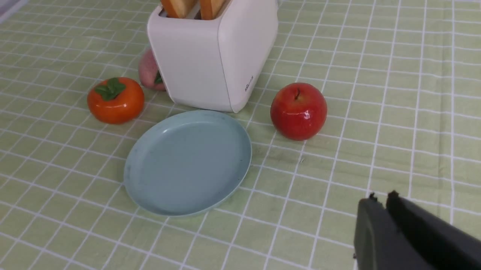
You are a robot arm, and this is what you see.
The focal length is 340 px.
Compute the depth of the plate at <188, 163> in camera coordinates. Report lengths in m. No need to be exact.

0.51 meters

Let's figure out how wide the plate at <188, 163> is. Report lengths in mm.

189 millimeters

